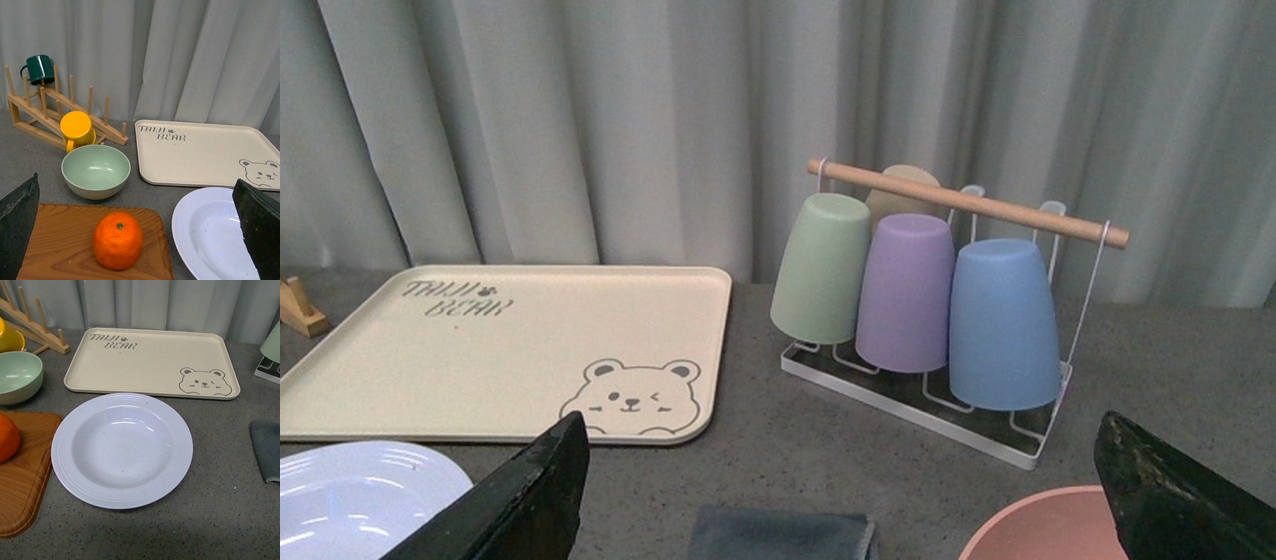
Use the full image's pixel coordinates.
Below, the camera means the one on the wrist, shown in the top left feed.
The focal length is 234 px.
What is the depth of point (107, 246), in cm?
30.7
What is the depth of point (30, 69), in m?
0.659
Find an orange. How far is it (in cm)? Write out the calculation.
Position in the image: (117, 241)
Edge pixels: (93, 240), (143, 240)
Apparent size = 143 - 93 = 50 px
True size: about 6.9 cm
Distance from the camera = focal length * true size / apparent size = 234 * 6.9 / 50 = 32.3 cm
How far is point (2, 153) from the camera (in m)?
0.577
